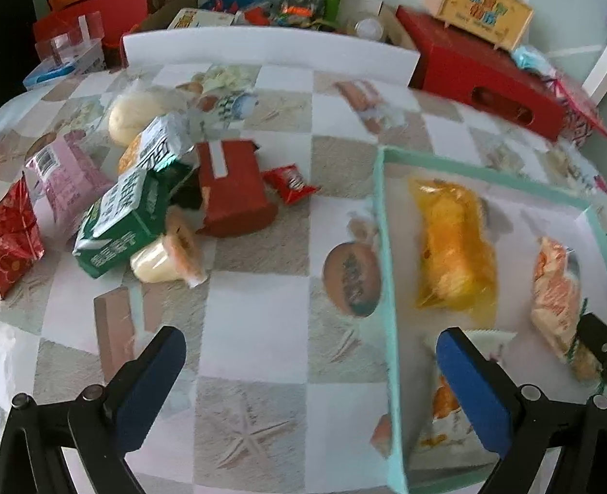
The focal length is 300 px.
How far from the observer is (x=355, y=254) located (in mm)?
201

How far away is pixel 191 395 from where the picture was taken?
14.4cm

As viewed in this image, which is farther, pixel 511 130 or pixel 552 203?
pixel 511 130

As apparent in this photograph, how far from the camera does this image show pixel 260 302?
0.18 metres

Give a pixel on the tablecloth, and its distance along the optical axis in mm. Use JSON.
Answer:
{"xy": [258, 343], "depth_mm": 164}

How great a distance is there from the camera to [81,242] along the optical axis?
139 millimetres

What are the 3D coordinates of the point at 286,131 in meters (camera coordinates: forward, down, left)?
(0.250, -0.102, 0.016)

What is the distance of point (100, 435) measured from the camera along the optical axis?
47mm

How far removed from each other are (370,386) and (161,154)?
0.626 feet

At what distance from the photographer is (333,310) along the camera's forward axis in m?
0.18

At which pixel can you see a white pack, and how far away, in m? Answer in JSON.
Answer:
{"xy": [446, 415], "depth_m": 0.135}

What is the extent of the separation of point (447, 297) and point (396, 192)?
0.10m

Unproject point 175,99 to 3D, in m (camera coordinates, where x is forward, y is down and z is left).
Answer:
(0.202, -0.118, 0.104)

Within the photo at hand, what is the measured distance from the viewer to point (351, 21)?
0.38 meters

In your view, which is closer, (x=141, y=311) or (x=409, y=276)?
(x=141, y=311)

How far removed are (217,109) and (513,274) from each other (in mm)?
306

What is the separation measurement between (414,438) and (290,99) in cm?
30.4

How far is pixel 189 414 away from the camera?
0.14m

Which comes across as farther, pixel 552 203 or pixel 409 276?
pixel 552 203
